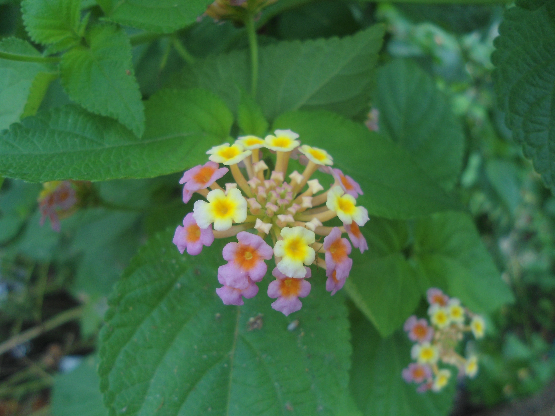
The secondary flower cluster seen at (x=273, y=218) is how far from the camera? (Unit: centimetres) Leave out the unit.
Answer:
9.3
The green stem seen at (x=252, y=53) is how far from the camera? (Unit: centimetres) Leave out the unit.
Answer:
11.1
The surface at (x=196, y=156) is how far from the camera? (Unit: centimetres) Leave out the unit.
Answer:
9.9
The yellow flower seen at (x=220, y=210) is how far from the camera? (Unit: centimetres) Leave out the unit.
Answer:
8.6
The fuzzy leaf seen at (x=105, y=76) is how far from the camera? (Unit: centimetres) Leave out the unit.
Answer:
9.3
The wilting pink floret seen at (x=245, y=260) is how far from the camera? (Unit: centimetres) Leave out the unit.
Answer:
8.3
